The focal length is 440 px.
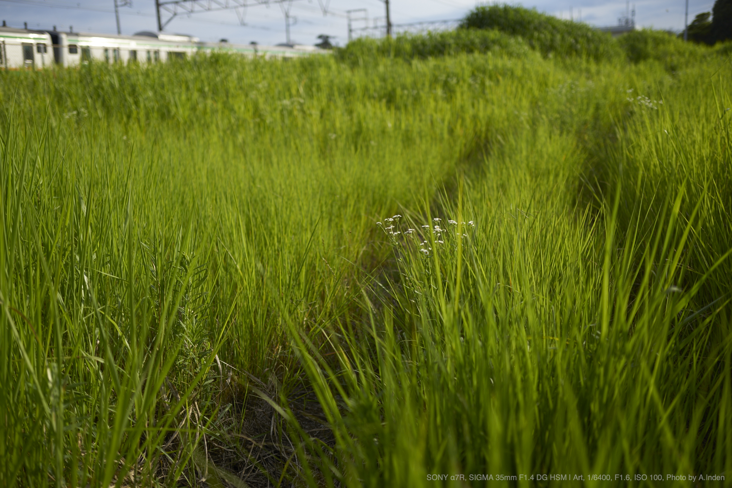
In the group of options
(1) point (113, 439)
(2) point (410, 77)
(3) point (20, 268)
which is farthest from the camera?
(2) point (410, 77)

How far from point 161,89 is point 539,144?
186 inches

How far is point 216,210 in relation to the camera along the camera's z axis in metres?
2.09

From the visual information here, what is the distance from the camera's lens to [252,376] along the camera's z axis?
143 centimetres

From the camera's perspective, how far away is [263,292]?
163cm

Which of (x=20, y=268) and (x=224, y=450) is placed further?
(x=224, y=450)

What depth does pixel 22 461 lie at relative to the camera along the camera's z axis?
812mm

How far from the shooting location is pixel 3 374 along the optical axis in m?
0.82

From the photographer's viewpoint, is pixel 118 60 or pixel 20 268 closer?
pixel 20 268

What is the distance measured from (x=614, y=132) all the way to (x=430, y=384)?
4818 mm

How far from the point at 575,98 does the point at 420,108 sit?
223cm

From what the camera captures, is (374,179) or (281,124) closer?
(374,179)

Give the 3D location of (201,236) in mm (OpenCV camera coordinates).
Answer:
(-640, -27, 1712)

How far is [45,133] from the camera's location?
1.49 m

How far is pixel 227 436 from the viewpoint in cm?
128

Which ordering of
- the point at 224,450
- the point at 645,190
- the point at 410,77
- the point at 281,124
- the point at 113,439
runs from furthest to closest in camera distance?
the point at 410,77 > the point at 281,124 > the point at 645,190 > the point at 224,450 > the point at 113,439

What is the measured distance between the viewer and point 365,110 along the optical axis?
5340 millimetres

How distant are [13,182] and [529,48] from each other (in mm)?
13295

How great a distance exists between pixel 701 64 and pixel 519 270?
1140 centimetres

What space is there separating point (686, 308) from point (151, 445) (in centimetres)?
147

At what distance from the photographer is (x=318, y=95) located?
6.05m

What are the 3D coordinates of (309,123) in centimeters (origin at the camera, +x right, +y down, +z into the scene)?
(-64, -135, 493)

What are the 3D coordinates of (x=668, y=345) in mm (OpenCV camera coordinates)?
(562, 188, 818)
